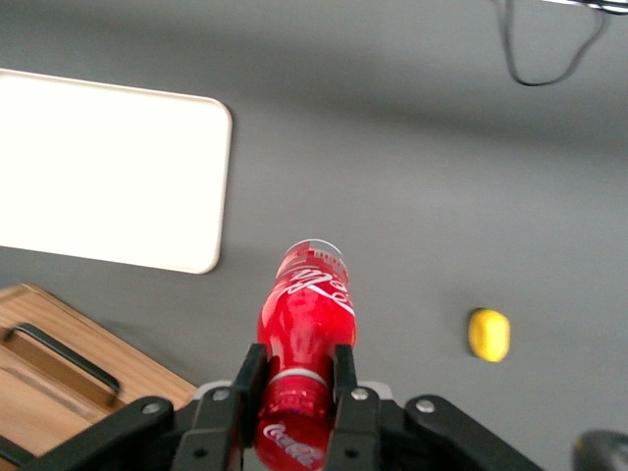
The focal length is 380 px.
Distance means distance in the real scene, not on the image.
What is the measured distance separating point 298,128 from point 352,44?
0.467ft

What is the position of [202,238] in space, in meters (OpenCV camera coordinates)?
(-0.181, 0.005, 0.591)

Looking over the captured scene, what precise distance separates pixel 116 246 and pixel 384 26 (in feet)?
1.728

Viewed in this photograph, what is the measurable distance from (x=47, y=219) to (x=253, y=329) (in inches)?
14.52

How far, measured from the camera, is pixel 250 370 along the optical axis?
0.421 ft

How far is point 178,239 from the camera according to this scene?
1.943ft

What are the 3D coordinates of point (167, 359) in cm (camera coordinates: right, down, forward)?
(-25.2, 20.6, 62.6)

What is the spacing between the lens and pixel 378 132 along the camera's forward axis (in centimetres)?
56.5

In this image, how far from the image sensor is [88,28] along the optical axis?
54.7 cm

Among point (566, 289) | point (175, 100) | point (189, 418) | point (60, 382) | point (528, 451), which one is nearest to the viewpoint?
point (189, 418)

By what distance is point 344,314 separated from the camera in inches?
6.58

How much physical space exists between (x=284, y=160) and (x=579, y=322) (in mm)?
539

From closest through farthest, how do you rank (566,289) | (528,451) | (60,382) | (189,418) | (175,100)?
(189,418) < (60,382) < (175,100) < (566,289) < (528,451)

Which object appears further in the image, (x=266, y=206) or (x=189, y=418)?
(x=266, y=206)

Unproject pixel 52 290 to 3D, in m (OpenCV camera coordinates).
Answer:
(-0.434, 0.090, 0.610)

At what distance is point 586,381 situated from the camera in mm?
621

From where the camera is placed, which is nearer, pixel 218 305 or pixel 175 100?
pixel 175 100

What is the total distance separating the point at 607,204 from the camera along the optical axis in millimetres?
576

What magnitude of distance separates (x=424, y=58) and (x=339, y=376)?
544mm

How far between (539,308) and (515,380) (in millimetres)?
128

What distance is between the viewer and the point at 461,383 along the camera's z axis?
625 mm

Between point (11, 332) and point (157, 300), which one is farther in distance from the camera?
point (157, 300)

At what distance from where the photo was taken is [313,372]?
130 mm
